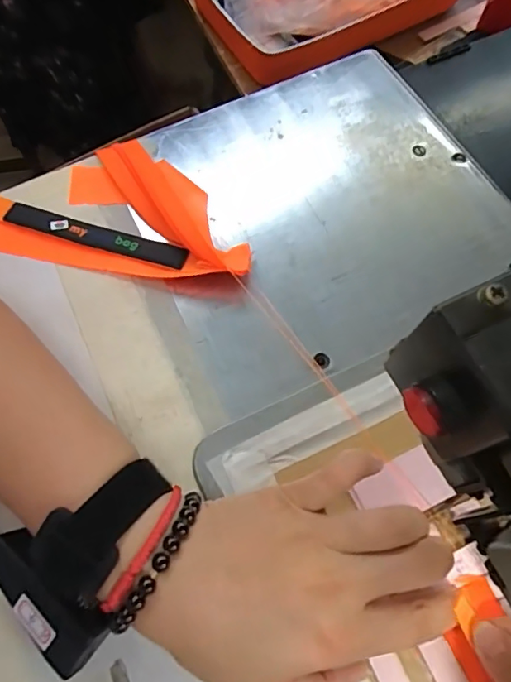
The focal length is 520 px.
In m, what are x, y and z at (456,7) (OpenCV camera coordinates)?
(0.226, -0.381, 0.583)

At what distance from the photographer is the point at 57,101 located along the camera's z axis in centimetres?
96.9

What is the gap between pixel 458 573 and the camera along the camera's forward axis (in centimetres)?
29.2

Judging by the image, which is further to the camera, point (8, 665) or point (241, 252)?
point (241, 252)

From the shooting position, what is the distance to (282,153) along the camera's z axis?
39.3 centimetres

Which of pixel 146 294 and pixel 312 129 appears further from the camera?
pixel 312 129

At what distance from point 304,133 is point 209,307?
0.545ft

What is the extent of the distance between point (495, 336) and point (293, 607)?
0.490 feet

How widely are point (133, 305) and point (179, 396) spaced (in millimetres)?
69

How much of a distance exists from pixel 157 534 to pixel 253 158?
0.279 m

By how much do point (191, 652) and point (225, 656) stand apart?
0.014 m

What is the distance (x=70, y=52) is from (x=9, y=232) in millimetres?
712

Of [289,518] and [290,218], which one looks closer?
[289,518]

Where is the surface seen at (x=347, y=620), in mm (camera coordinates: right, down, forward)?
(38, 118, 239)

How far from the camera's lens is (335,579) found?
24.0 centimetres

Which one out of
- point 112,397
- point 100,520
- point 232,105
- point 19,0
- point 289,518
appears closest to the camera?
point 100,520

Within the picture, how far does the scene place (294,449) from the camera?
0.311 meters

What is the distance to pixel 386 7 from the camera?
514mm

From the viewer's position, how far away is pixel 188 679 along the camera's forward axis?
274 mm

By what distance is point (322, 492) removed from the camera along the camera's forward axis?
0.253 meters

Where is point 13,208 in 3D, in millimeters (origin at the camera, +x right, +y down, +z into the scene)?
(-177, -97, 355)

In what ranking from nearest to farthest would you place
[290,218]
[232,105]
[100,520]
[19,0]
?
[100,520] < [290,218] < [232,105] < [19,0]

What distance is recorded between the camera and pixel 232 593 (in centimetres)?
23.0
